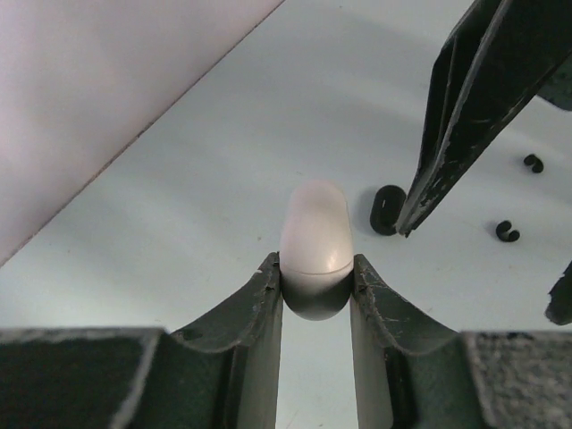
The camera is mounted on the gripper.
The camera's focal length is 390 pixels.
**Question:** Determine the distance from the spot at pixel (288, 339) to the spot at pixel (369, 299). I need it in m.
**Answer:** About 0.332 m.

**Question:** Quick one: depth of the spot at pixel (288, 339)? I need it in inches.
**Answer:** About 16.1 in.

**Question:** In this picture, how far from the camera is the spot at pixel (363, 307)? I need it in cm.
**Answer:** About 9.5 cm.

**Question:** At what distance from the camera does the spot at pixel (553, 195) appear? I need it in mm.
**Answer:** About 446 mm.

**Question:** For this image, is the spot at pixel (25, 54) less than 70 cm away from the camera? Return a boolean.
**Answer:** True

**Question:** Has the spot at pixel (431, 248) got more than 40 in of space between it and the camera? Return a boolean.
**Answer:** False

